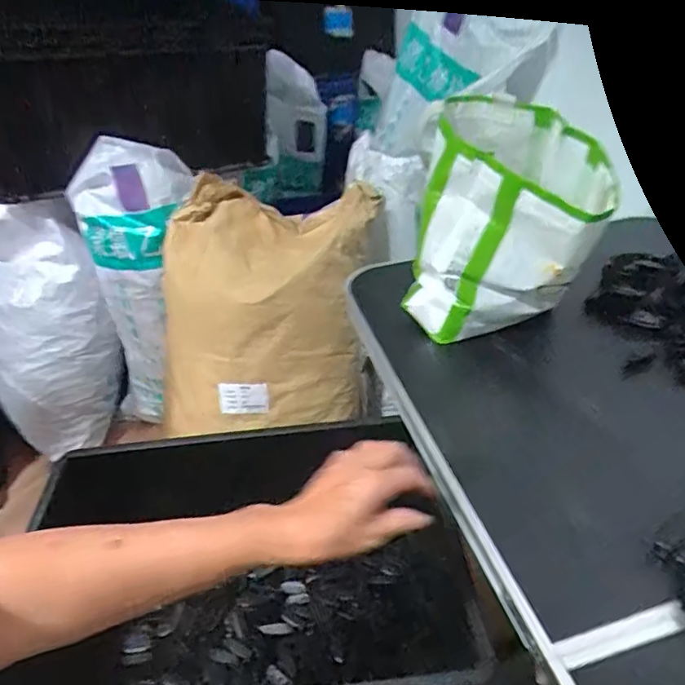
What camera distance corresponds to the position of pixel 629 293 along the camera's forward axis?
2.296ft

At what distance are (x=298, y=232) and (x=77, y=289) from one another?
0.501m

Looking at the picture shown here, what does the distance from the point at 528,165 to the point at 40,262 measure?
1.018 meters

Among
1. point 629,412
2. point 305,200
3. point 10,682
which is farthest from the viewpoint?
point 305,200

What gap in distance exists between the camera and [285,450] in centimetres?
94.1

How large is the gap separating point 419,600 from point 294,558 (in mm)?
576

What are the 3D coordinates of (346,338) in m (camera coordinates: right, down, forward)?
(0.009, -0.007, 1.050)

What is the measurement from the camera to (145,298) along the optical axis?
1138mm

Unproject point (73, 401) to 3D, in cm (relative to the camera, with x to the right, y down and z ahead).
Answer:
(-62.2, 13.7, 126.7)

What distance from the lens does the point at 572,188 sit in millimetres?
624

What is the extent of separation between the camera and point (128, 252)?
44.36 inches

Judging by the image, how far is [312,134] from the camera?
5.154 ft

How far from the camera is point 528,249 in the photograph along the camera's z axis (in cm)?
58.7

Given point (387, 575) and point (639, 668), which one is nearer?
point (639, 668)

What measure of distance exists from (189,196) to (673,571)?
37.91 inches

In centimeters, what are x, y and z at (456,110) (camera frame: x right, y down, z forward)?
(13.4, -27.3, 64.3)

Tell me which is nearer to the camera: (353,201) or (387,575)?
(387,575)

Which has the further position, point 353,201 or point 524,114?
point 353,201

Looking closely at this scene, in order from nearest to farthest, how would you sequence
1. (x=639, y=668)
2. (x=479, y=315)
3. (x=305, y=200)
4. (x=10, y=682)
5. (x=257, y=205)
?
(x=639, y=668) → (x=479, y=315) → (x=10, y=682) → (x=257, y=205) → (x=305, y=200)

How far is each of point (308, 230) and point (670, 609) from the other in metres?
0.887

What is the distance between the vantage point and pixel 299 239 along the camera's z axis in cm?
111.0

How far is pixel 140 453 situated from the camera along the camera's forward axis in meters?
0.906

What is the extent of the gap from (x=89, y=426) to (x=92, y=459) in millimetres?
451
